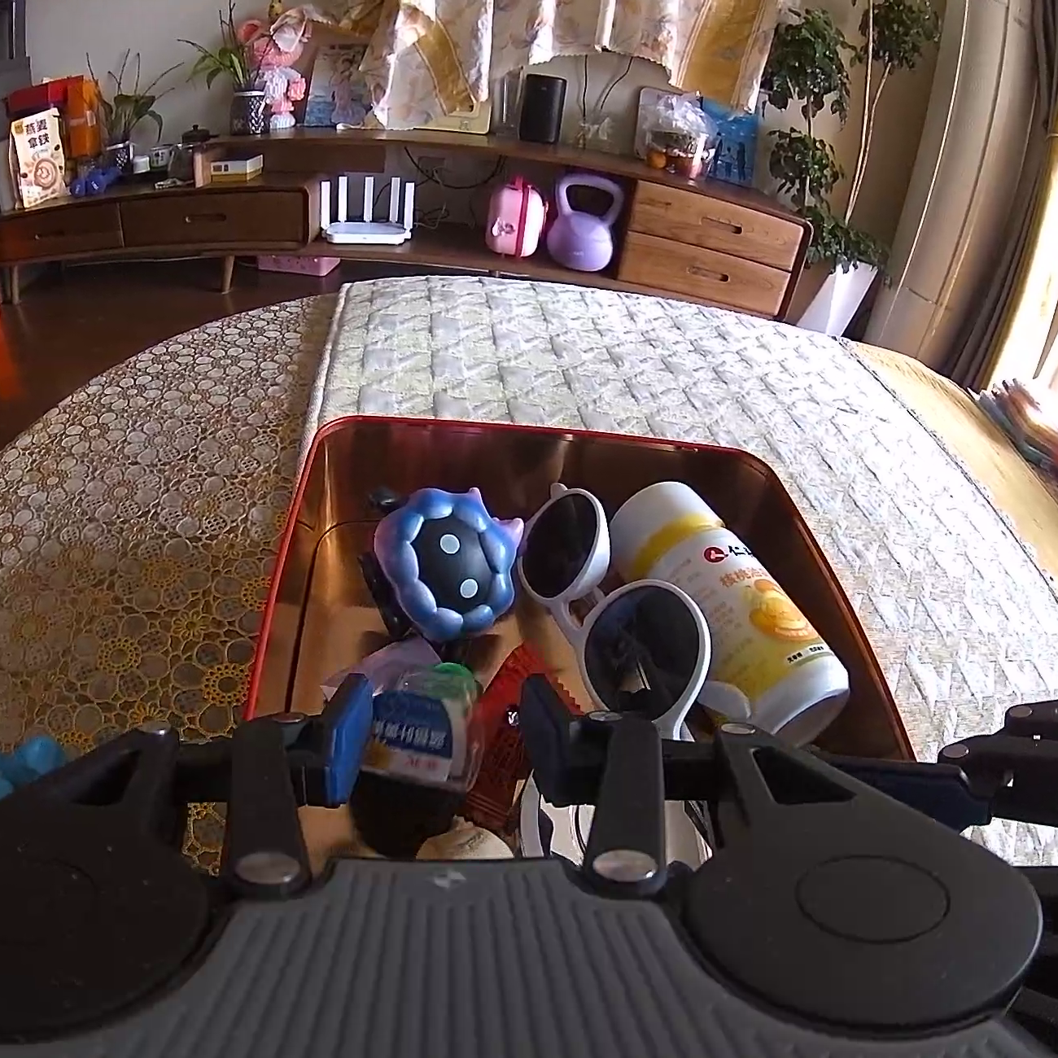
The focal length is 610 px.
As seen in the photo, which lies farther from the camera: the blue spiky toy ball or the quilted runner?

quilted runner

Compare the depth of the blue-and-white label seen at (413, 732) and the red tin. Which is farther?

red tin

Tell me: the yellow label seen at (722, 602) or the bench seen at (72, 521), which is nearer the camera?

yellow label

What's the minimum gripper opening that fits around the blue spiky toy ball (centimetres)? No need to be exact. Digits only.

4

